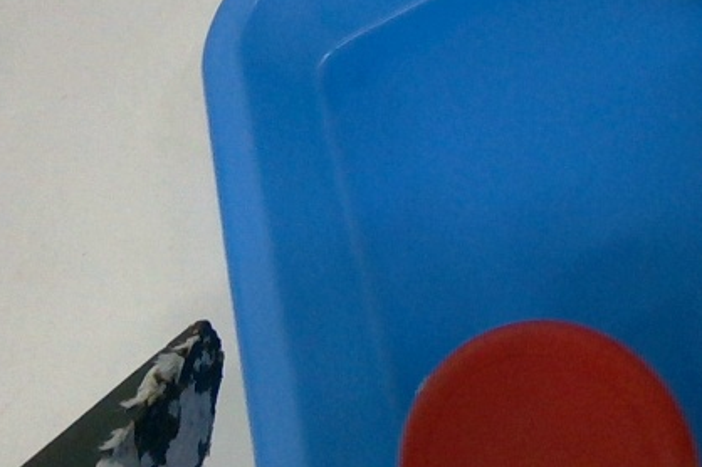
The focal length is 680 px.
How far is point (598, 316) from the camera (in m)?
0.156
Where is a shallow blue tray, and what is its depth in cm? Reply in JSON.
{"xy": [235, 190], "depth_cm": 17.1}
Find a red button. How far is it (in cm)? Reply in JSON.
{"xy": [553, 449], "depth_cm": 7.9}
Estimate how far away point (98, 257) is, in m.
0.224
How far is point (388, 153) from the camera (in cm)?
19.5
